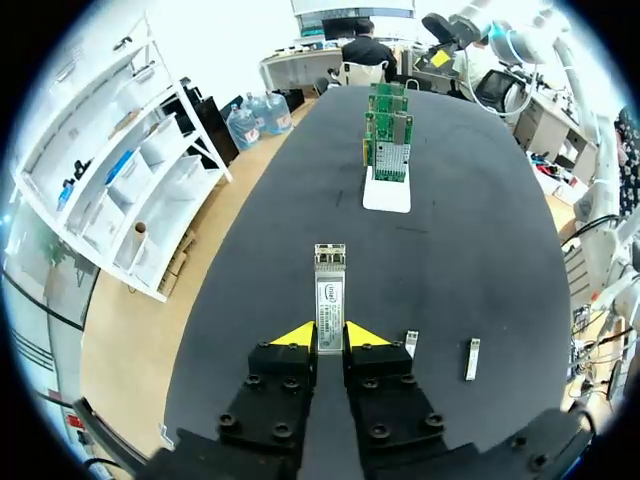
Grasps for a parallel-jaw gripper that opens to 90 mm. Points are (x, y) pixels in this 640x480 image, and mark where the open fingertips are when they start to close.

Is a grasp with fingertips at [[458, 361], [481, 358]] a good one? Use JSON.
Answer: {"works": true}

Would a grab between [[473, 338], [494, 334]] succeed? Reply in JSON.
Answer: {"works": false, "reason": "finger_hits_object"}

